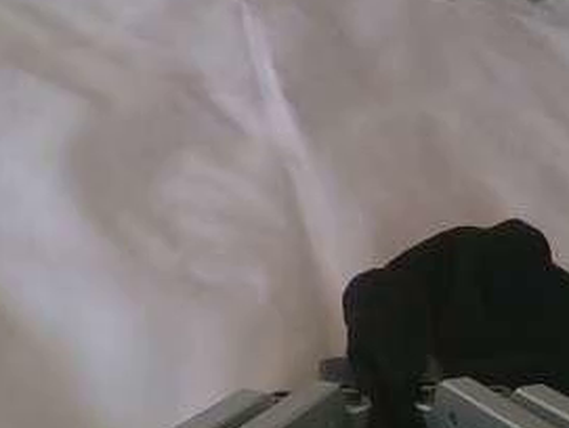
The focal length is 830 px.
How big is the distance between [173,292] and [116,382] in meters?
0.041

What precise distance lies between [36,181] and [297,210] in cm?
9.0

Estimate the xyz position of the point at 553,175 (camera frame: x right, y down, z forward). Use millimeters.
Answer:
(151, -22, 458)

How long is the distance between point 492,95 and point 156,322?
1.335ft

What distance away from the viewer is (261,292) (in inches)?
9.87

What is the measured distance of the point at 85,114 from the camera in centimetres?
32.6

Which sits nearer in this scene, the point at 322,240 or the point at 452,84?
the point at 322,240

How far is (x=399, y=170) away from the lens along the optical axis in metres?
0.375

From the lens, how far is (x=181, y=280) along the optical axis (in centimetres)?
24.7

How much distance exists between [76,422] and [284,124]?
209 millimetres

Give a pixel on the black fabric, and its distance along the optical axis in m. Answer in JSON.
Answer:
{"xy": [452, 298], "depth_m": 0.266}

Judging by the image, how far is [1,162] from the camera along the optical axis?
0.915 ft

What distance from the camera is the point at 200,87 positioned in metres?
0.394

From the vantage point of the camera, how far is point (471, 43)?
70.5 cm

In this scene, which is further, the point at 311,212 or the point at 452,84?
the point at 452,84

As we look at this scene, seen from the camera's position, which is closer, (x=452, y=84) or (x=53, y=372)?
(x=53, y=372)

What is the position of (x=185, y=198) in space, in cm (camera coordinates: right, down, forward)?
(-3.4, -0.6, 29.1)

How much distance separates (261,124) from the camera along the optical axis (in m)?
0.370
